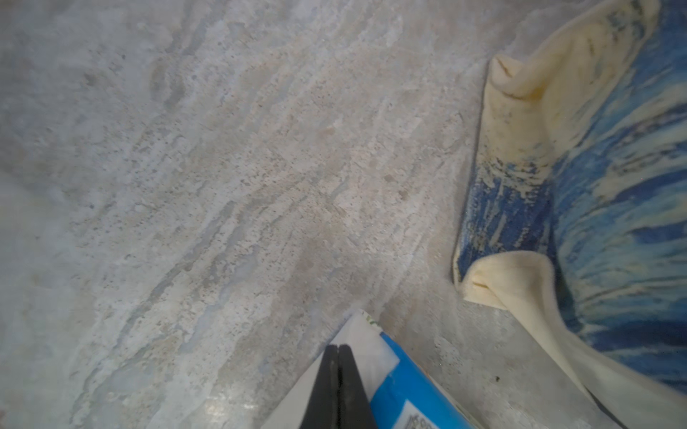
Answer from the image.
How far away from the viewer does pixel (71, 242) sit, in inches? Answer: 4.9 in.
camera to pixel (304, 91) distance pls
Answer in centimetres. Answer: 14.4 cm.
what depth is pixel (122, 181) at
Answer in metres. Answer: 0.128 m.
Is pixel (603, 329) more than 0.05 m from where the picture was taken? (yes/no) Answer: Yes.
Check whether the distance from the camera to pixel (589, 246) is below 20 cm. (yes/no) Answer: Yes.
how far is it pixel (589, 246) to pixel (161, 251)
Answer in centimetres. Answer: 20.1 cm.
